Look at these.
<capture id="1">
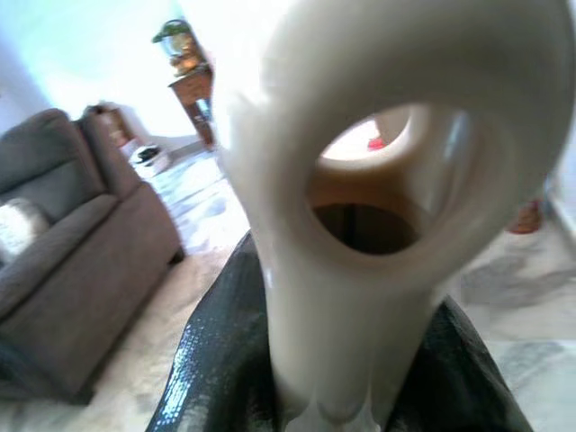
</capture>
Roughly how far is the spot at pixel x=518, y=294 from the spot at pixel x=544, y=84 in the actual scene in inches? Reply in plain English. About 38.5 inches, straight-line.
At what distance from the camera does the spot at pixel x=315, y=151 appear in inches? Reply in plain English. Approximately 2.0 inches.
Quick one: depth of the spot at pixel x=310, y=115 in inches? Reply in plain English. 1.8 inches or so.
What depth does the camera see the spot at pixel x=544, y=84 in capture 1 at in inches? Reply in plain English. That's 1.8 inches.
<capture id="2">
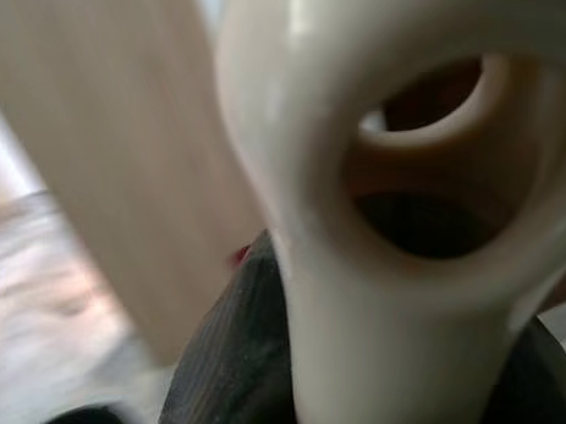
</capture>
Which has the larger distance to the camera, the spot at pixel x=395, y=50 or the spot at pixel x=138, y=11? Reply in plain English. the spot at pixel x=138, y=11
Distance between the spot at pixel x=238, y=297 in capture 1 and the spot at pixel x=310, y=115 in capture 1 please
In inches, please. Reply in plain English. That's roughly 1.3 inches.
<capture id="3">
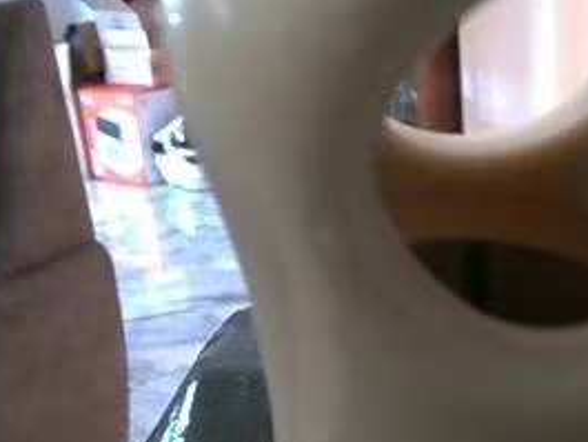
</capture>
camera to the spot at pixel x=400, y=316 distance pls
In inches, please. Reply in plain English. Looks like 2.3 inches.
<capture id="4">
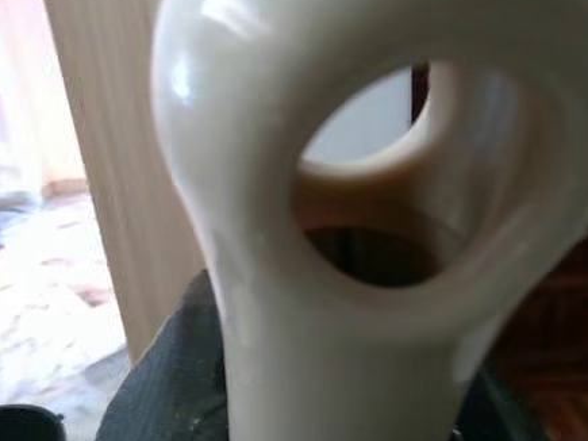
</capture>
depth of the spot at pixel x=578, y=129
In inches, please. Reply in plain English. Somewhere near 2.3 inches.
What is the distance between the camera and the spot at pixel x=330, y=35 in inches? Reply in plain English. The spot at pixel x=330, y=35 sits about 2.0 inches away.
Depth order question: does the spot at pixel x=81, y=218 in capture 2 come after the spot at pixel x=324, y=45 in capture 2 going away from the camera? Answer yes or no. Yes
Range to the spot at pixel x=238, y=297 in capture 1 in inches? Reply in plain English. Looks like 2.5 inches.
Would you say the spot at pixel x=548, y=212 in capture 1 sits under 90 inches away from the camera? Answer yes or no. Yes
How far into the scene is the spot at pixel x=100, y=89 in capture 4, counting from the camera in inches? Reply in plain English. I'd estimate 39.2 inches.
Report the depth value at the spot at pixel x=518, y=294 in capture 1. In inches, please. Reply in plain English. I'd estimate 33.9 inches.
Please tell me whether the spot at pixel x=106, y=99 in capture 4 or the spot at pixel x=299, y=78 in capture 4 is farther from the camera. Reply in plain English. The spot at pixel x=106, y=99 in capture 4 is further away.
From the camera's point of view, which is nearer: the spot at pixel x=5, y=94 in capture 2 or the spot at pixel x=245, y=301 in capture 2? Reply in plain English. The spot at pixel x=245, y=301 in capture 2 is in front.
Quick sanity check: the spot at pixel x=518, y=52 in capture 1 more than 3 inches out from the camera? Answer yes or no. No
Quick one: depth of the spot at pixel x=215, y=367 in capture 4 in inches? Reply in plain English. It's 2.4 inches away.
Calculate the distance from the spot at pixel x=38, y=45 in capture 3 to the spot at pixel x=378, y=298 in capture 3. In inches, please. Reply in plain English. Estimated: 44.1 inches.
